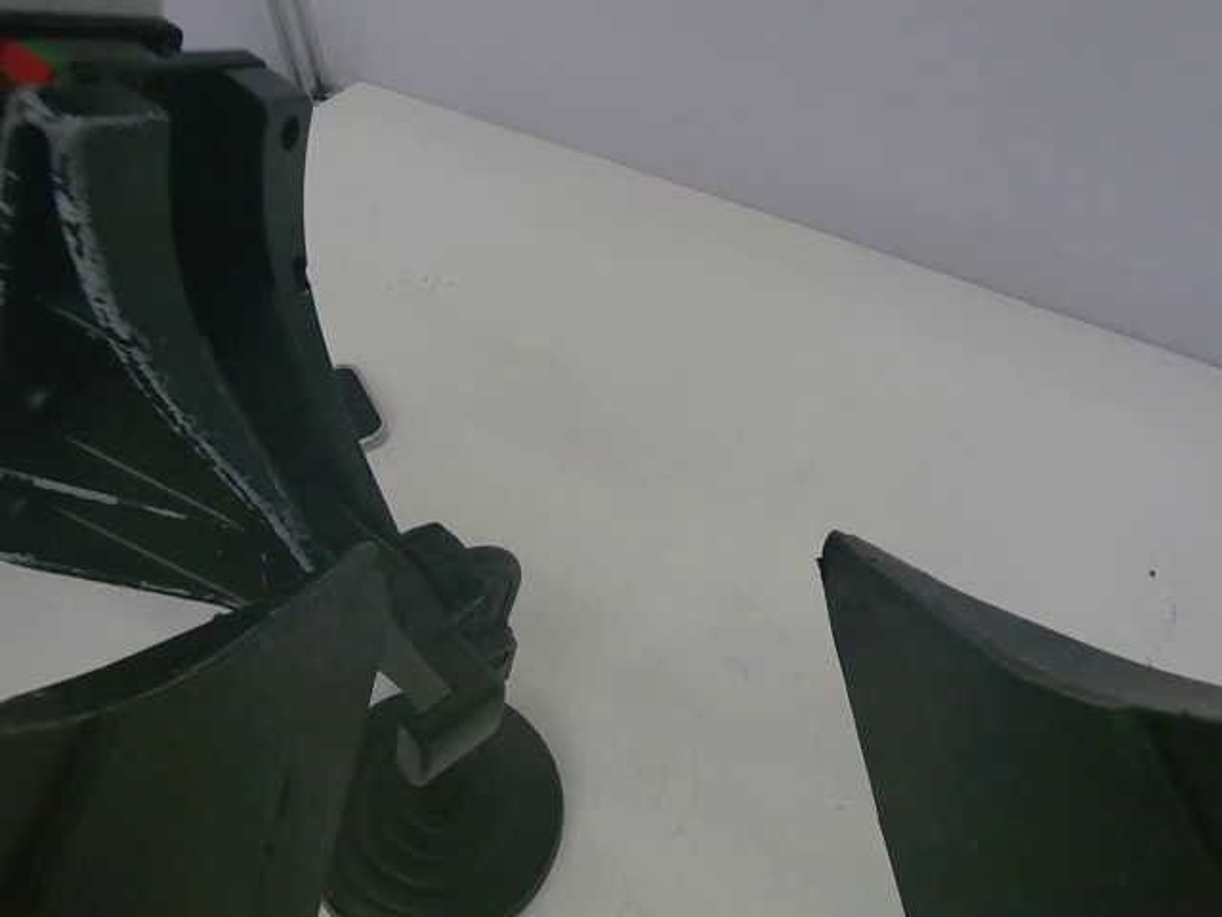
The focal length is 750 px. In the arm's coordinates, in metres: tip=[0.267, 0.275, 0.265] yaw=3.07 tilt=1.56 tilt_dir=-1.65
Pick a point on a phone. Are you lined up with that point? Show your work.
Phone: at (371, 415)
Spot straight below the gripper: (596, 845)
Gap right in the image: about -0.151 m
Gap up in the image: about 0.254 m
Image right, in the arm's axes = (cos(yaw), sin(yaw)) = (cos(3.07), sin(3.07)) = (-0.997, 0.072)
Image up, in the arm's axes = (-sin(yaw), cos(yaw)) = (-0.072, -0.997)
Move = gap right * image right + gap up * image up = -0.151 * (-0.997, 0.072) + 0.254 * (-0.072, -0.997) = (0.132, -0.264) m
New position = tip + move = (0.267, 0.275) + (0.132, -0.264) = (0.399, 0.011) m
Length of the move = sqrt(0.132^2 + (-0.264)^2) = 0.295 m
Lined up (within 0.02 m)? 0.295 >= 0.02, so no
